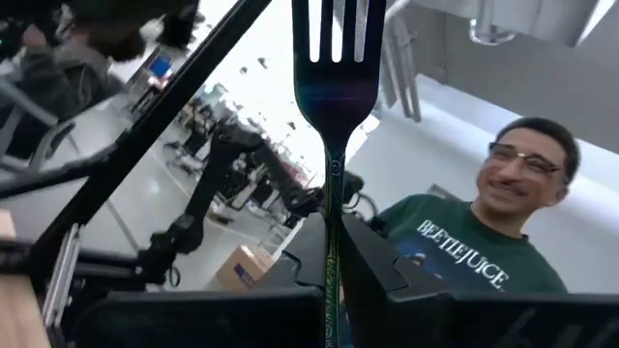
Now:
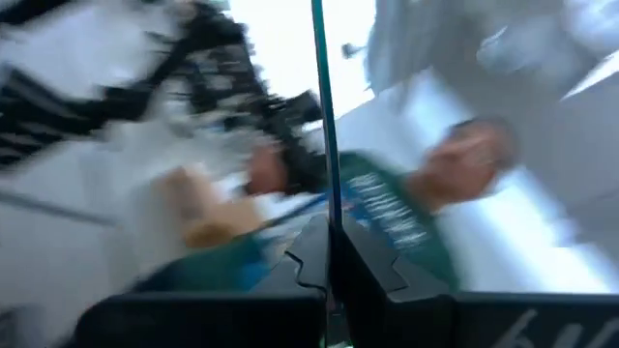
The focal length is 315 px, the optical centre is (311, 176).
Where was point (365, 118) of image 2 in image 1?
[381, 145]
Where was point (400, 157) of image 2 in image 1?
[431, 167]
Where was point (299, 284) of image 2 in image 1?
on the gripper
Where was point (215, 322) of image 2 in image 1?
on the gripper
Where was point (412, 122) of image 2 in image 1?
[427, 130]
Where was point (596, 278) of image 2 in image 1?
out of view
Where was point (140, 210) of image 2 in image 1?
hidden
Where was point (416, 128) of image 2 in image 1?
[433, 134]
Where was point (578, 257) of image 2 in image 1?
out of view
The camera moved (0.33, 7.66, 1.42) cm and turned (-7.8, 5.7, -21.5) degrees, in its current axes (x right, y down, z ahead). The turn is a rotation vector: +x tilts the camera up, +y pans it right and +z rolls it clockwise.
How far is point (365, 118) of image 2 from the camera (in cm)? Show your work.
Same point in image 1: (381, 145)
Lens distortion: small
Corrected for the turn = (381, 145) rotated by (7.8, -5.7, 21.5) degrees = (365, 125)
Disparity in y = 125 - 118 = 7 px, too small to triangulate
Depth by eye: about 349.0 cm
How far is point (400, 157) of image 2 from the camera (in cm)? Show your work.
Same point in image 1: (431, 167)
Lens distortion: small
Corrected for the turn = (431, 167) rotated by (7.8, -5.7, 21.5) degrees = (400, 164)
Disparity in y = 164 - 157 = 7 px, too small to triangulate
Depth by eye: about 327.3 cm
